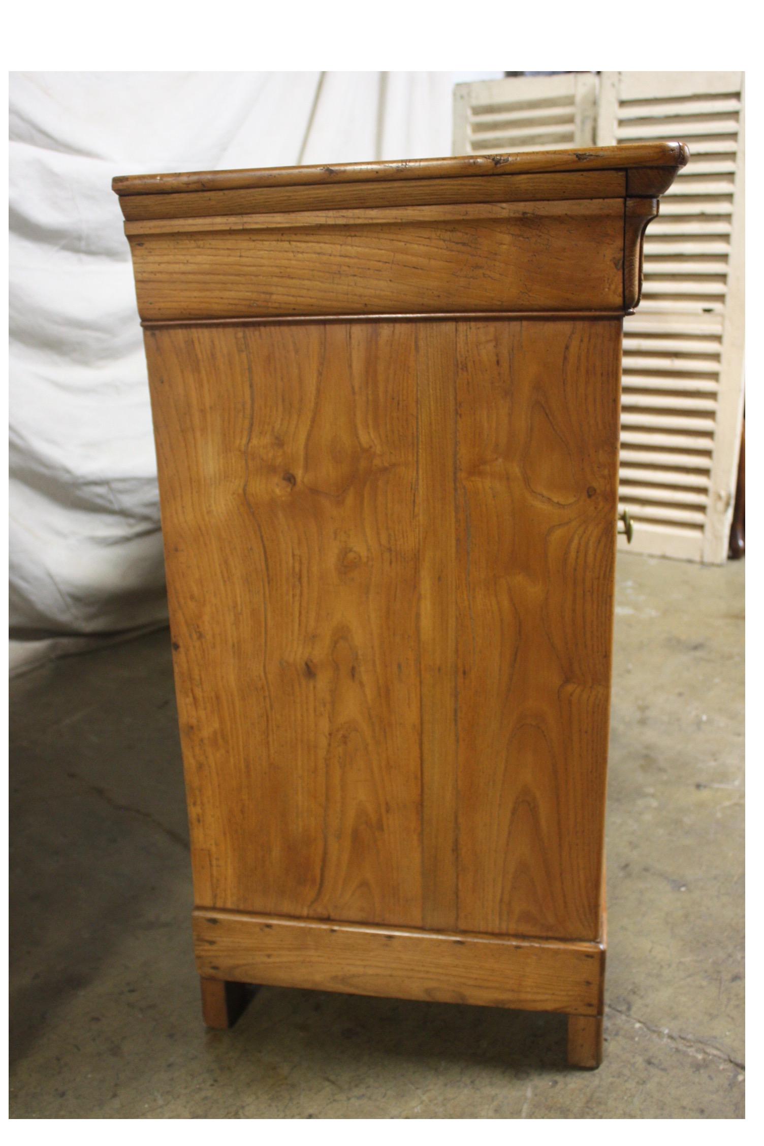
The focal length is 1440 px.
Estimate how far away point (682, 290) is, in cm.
335.1
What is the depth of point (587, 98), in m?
3.395
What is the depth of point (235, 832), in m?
1.742
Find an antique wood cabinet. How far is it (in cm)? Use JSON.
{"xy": [395, 563], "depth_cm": 161.3}
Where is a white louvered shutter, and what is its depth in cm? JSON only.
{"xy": [683, 313], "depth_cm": 337.0}
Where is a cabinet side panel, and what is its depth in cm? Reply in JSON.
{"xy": [535, 619], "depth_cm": 160.2}
